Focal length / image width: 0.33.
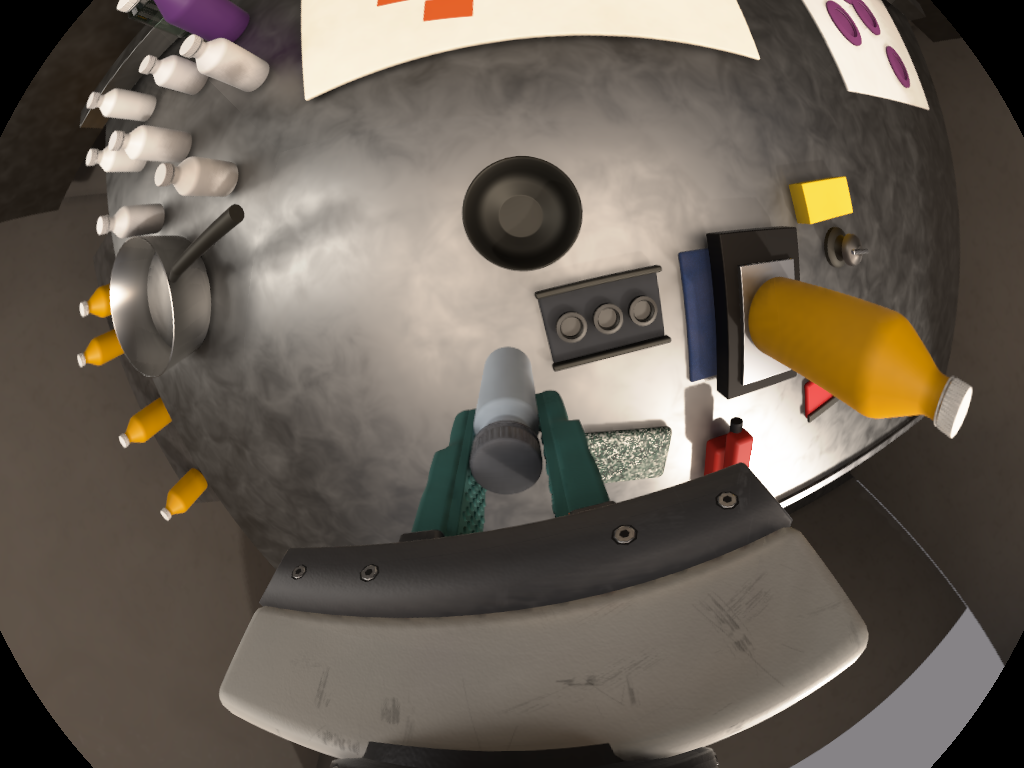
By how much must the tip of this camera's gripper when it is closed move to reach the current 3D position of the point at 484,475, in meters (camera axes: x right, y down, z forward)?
(-0.009, 0.014, -0.042)

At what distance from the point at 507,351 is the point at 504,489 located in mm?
83

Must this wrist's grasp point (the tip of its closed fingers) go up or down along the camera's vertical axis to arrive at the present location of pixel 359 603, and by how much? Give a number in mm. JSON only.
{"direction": "down", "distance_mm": 26}

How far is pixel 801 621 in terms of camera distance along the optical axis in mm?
26

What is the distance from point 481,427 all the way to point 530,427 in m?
0.018

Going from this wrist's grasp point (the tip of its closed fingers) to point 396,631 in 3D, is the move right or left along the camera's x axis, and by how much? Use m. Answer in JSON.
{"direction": "left", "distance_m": 0.019}

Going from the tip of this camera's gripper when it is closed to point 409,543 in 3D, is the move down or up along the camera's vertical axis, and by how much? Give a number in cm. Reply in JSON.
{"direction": "down", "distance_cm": 1.8}

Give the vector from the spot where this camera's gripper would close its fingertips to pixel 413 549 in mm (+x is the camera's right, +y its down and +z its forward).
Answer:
(-20, 18, -89)

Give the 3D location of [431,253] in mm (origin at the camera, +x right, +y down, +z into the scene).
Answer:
(-93, -151, 368)

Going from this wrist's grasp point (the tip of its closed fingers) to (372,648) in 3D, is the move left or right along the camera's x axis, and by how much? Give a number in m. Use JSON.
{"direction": "left", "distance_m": 0.022}

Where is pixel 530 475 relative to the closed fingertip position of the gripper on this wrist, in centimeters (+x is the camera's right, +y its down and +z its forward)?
(0.6, 1.4, -4.2)

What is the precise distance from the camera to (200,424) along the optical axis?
457 millimetres

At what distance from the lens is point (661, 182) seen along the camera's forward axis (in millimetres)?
335

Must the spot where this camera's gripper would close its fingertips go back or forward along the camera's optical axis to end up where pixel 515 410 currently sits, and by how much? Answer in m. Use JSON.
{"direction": "back", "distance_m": 0.027}

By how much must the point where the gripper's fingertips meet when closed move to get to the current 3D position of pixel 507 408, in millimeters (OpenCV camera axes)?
(-1, -7, -27)

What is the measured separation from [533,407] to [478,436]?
0.087 ft

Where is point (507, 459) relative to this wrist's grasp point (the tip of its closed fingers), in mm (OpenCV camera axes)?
(-1, 8, -45)

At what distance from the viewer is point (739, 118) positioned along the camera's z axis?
28.8 cm

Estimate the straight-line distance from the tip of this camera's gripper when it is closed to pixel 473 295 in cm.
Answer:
27.0

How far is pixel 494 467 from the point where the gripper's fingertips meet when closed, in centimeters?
4.5
